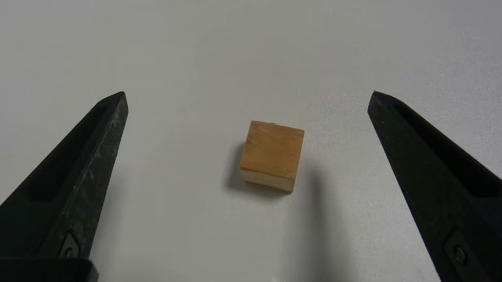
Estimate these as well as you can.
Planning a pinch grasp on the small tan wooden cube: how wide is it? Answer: 2.6 centimetres
